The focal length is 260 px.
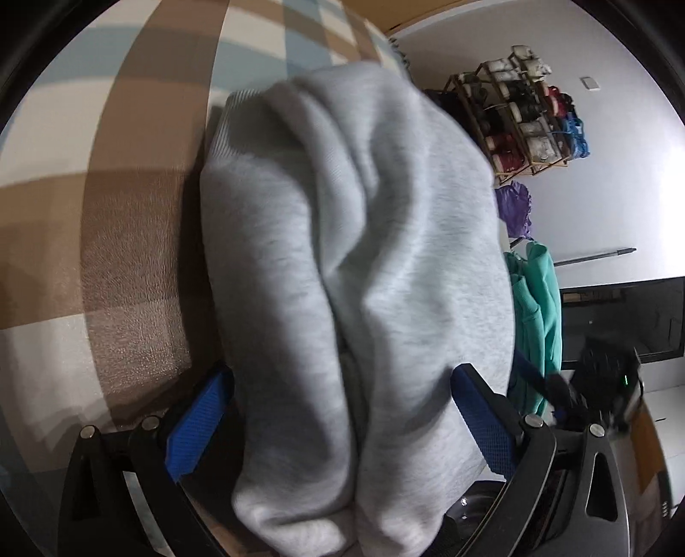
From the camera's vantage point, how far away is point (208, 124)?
0.114 meters

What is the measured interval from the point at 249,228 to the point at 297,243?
1.9 cm

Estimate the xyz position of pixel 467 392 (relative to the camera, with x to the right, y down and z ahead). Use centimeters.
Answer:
(5.0, 4.0, 9.1)

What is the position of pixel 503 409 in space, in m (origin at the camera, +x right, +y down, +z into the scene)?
(0.056, 0.041, 0.072)

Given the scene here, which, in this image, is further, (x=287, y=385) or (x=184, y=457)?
(x=287, y=385)

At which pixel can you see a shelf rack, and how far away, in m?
(522, 111), 0.827 m

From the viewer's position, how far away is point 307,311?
0.094 meters

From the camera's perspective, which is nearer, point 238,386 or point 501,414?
point 501,414

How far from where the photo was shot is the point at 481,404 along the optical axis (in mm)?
80

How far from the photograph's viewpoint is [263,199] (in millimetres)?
92

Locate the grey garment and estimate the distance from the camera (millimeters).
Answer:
[350,266], 103 millimeters

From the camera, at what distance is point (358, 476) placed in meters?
0.104

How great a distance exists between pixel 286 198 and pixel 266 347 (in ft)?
0.184

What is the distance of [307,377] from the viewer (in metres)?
0.092

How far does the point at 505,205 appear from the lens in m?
1.047

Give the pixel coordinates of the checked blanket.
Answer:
(128, 179)

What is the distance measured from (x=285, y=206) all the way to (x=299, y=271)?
2.5cm

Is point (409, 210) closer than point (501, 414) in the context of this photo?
No

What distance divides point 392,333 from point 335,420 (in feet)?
0.132

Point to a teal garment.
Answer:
[534,321]

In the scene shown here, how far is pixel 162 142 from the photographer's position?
0.312 feet
